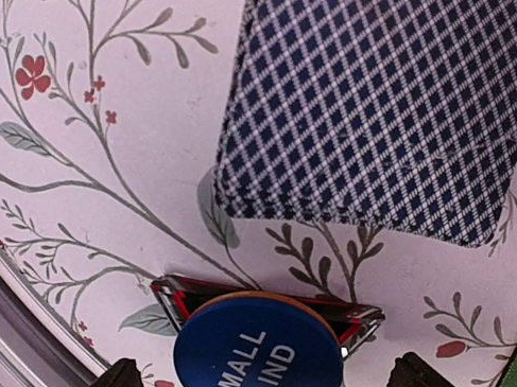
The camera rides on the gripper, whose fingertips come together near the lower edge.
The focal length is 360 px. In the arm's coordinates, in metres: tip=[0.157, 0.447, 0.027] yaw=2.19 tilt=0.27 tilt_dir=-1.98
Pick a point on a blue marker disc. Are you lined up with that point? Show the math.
Blue marker disc: pixel (256, 356)
Going straight down, the gripper lands at: (266, 378)
Offset right in the picture ≈ -0.002 m
Offset up in the picture ≈ 0.011 m
Picture right, in the arm's axes = (cos(yaw), sin(yaw)) = (cos(2.19), sin(2.19)) = (-0.580, 0.814)
Picture up, in the arm's axes = (-sin(yaw), cos(yaw)) = (-0.814, -0.580)
Move = offset right * picture right + offset up * picture up = -0.002 * (-0.580, 0.814) + 0.011 * (-0.814, -0.580) = (-0.008, -0.008) m
Target = tip + move = (0.157, 0.447) + (-0.008, -0.008) = (0.149, 0.439) m
Length of the move = sqrt((-0.008)^2 + (-0.008)^2) = 0.011 m
Lined up (within 0.02 m)? 0.011 < 0.02, so yes
